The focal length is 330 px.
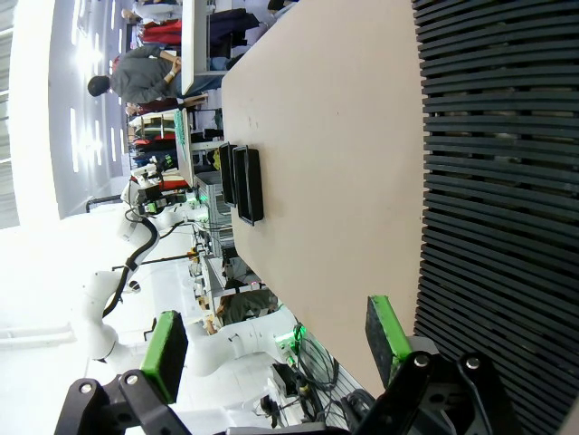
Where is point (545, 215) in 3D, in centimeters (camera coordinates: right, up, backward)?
(16.9, 0.7, -17.0)

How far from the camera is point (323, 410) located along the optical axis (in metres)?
0.945

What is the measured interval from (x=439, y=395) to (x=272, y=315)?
1023 millimetres

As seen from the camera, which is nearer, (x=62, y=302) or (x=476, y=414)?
(x=476, y=414)

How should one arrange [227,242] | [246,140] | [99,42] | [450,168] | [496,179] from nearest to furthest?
[496,179], [450,168], [246,140], [227,242], [99,42]

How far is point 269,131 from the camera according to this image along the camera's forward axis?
655mm

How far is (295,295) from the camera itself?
0.661 metres

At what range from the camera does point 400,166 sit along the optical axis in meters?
0.320

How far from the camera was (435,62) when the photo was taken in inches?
8.83

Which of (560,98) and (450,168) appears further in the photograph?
(450,168)

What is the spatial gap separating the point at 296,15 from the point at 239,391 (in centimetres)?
305.1

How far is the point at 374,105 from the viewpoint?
1.114 ft

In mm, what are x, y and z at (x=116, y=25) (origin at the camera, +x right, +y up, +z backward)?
(-3588, 4104, -5192)

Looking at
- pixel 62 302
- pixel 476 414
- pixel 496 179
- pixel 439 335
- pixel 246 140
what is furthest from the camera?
pixel 62 302

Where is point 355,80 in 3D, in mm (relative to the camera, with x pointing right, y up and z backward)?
(78, 172, -359)

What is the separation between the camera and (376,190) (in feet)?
1.194

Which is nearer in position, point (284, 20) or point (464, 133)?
point (464, 133)

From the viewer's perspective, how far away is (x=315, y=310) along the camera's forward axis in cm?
57.6

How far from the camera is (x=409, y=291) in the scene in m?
0.334

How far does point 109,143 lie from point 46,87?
9.309 ft

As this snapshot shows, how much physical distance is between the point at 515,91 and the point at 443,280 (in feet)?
0.540

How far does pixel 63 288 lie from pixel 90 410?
436.0cm

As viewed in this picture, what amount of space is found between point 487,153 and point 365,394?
2.260 ft
